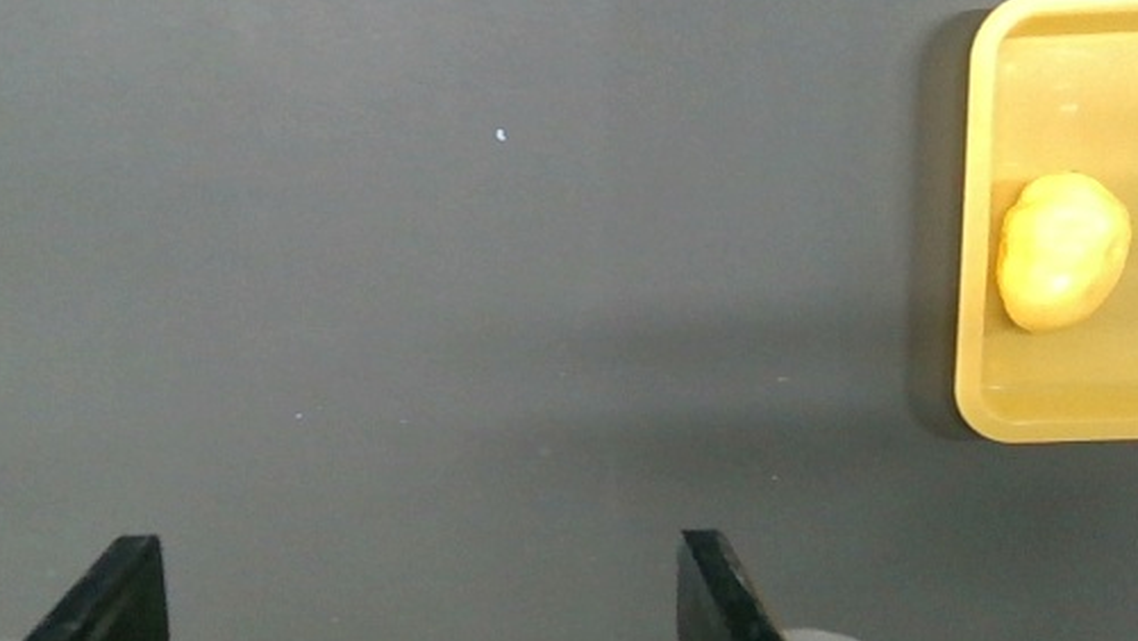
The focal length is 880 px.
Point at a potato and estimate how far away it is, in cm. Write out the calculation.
Location: (1064, 248)
Edge pixels: (1048, 331), (1076, 174)
Apparent span = √((1076 − 1048)² + (331 − 174)²) = 159 px
True span ≈ 9.1 cm
Depth = focal length × true span ÷ apparent span = 880 × 9.1 ÷ 159 = 50.4 cm
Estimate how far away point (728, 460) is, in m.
0.559
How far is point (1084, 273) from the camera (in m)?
0.485
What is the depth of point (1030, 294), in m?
0.494
